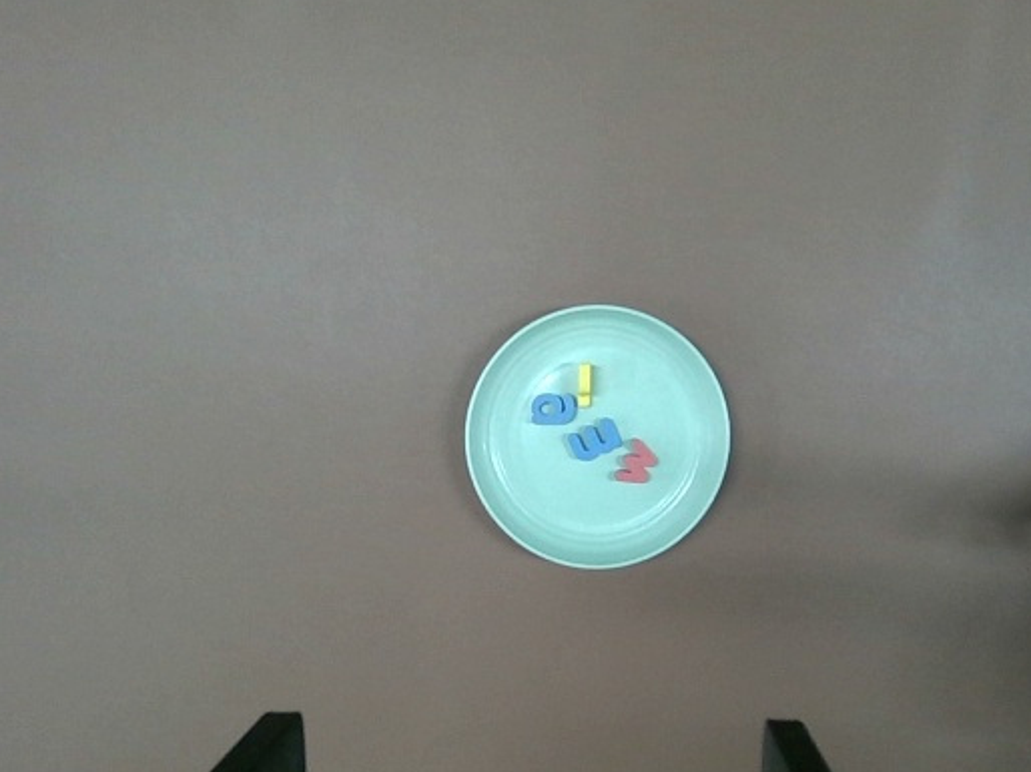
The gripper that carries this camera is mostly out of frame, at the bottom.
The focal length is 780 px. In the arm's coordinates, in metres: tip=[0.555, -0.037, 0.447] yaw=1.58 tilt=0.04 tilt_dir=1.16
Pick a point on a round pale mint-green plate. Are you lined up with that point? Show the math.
Round pale mint-green plate: pixel (558, 504)
Spot straight below the gripper: (550, 484)
Error right in the picture ≈ 0.006 m
Error up in the picture ≈ -0.016 m
Picture right, in the arm's axes = (cos(yaw), sin(yaw)) = (cos(1.58), sin(1.58)) = (-0.009, 1.000)
Picture up, in the arm's axes = (-sin(yaw), cos(yaw)) = (-1.000, -0.009)
Move = error right × picture right + error up × picture up = 0.006 × (-0.009, 1.000) + (-0.016) × (-1.000, -0.009) = (0.016, 0.006) m
Target = tip + move = (0.555, -0.037) + (0.016, 0.006) = (0.571, -0.031) m
Length of the move = √(0.016² + 0.006²) = 0.017 m
Lined up (within 0.02 m)? 0.017 < 0.02, so yes
